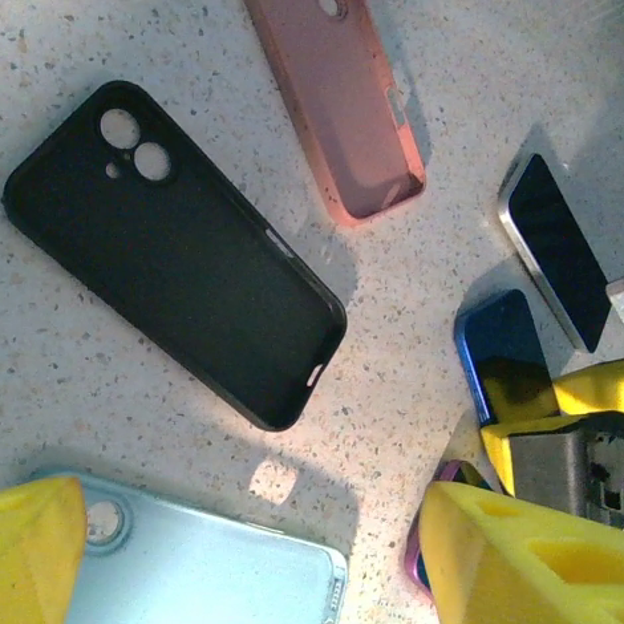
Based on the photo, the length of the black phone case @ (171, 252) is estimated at 152 mm.
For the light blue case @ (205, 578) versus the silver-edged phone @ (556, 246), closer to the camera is the light blue case.
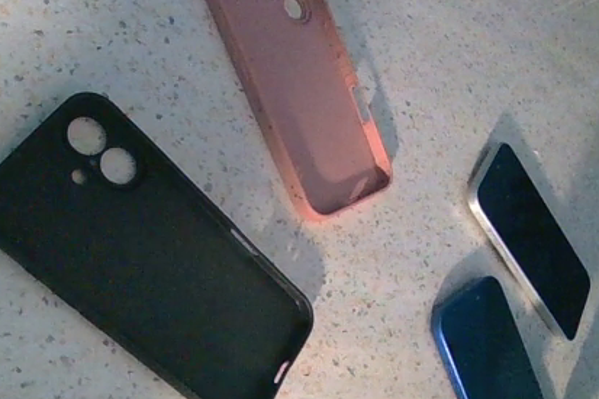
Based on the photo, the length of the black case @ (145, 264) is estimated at 151 mm.
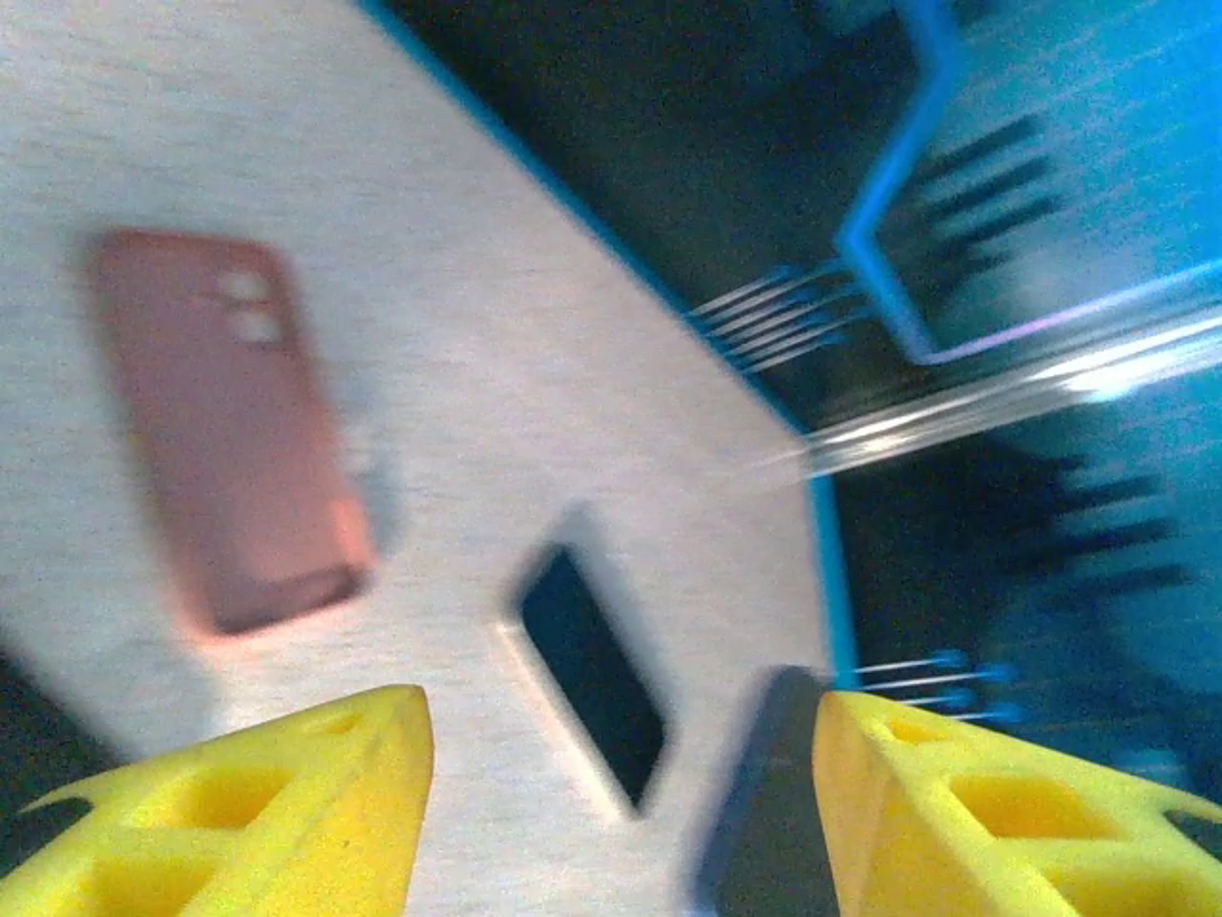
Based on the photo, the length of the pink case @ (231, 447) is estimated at 150 mm.
